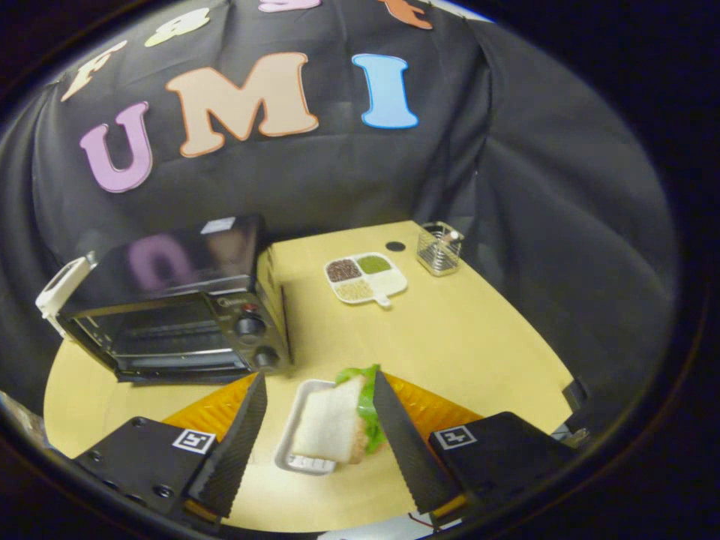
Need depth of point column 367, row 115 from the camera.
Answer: 55.2 centimetres.
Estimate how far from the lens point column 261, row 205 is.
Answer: 62.8 centimetres.
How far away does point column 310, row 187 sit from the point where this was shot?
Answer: 64.2 centimetres.
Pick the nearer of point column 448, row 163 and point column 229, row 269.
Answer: Point column 229, row 269.
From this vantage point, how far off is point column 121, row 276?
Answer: 21.3 centimetres.
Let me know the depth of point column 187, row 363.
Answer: 26.9 centimetres.
